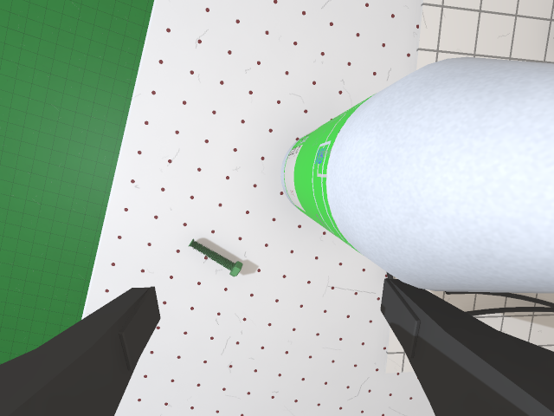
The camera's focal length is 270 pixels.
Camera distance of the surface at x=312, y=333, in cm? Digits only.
19.4
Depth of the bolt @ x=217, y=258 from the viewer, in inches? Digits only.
6.7
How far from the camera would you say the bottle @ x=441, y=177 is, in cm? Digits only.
4.4
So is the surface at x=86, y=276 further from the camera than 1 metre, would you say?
Nope
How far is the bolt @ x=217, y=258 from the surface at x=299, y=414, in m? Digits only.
0.139
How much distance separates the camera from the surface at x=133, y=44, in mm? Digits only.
699
